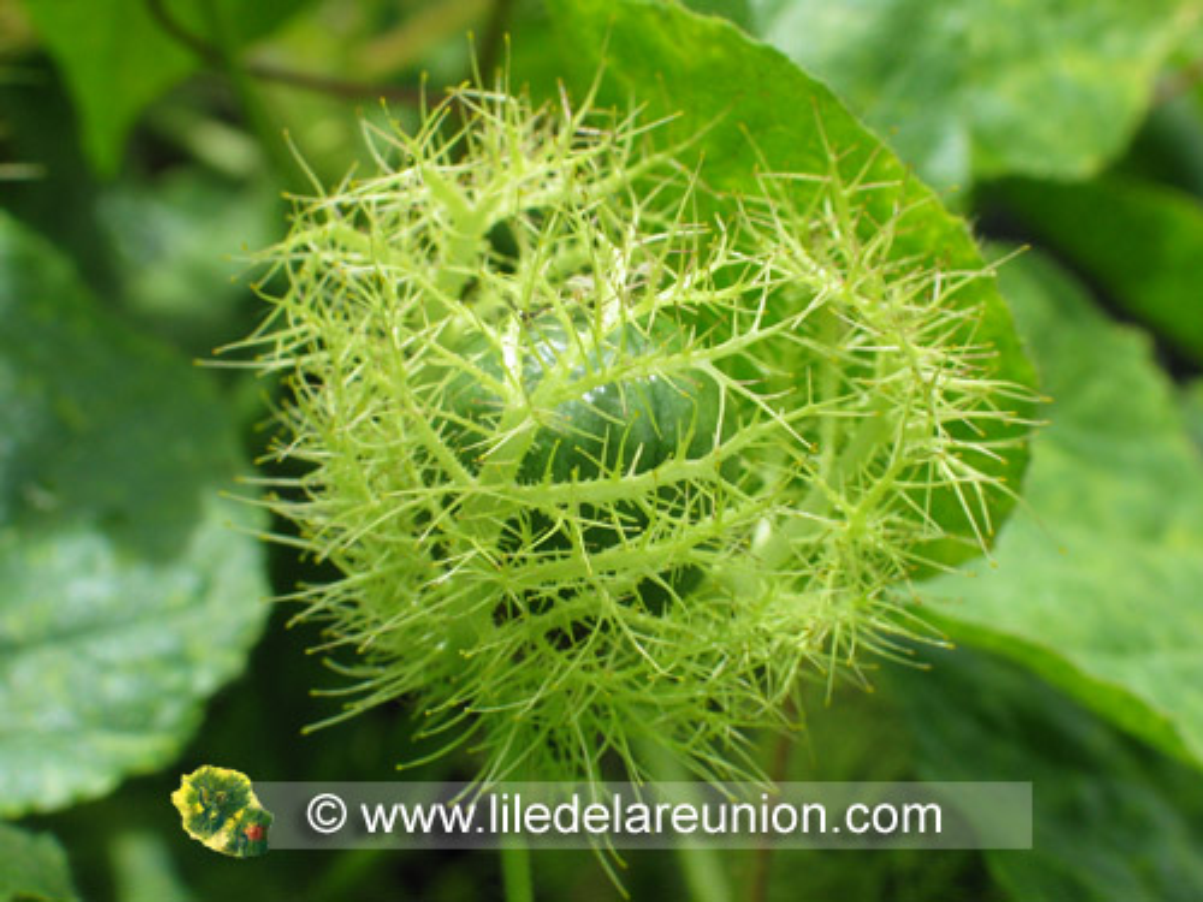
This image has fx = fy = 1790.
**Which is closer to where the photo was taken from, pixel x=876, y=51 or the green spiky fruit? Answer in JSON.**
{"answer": "green spiky fruit"}

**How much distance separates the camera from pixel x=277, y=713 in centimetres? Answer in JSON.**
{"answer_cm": 12.8}

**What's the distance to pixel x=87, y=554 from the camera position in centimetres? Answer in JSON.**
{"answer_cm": 11.8}

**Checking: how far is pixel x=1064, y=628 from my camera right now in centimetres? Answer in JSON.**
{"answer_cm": 12.2}

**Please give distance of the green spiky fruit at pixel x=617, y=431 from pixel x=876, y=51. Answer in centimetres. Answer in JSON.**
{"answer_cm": 4.1}

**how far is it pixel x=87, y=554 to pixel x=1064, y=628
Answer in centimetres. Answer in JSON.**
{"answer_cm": 6.6}

